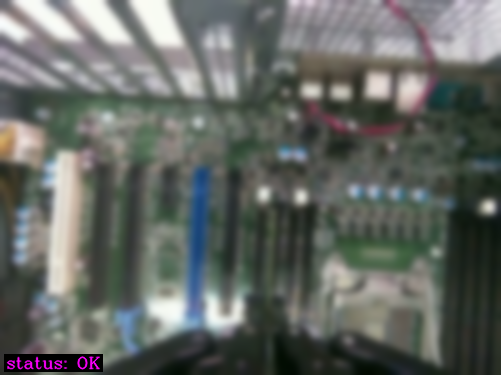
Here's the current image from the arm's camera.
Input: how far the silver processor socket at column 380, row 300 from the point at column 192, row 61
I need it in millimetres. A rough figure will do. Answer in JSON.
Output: {"value_mm": 177}
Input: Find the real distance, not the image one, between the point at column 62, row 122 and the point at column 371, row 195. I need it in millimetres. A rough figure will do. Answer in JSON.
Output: {"value_mm": 201}
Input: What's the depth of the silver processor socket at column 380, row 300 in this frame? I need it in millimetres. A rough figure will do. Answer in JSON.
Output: {"value_mm": 194}
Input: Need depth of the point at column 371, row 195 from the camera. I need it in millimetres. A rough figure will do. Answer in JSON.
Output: {"value_mm": 190}
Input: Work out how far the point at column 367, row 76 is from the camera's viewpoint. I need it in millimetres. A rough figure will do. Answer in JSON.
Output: {"value_mm": 171}
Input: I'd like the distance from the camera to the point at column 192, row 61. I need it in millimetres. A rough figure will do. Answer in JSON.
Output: {"value_mm": 137}
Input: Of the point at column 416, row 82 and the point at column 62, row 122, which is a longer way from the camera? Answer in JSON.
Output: {"value": "point at column 62, row 122"}
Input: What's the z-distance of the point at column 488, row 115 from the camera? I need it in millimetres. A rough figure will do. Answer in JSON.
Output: {"value_mm": 202}
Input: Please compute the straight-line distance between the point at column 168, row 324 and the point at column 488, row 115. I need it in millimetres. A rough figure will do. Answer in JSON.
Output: {"value_mm": 249}
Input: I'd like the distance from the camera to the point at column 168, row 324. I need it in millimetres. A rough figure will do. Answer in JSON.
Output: {"value_mm": 194}
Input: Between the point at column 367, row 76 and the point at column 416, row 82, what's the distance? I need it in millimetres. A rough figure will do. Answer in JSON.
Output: {"value_mm": 28}
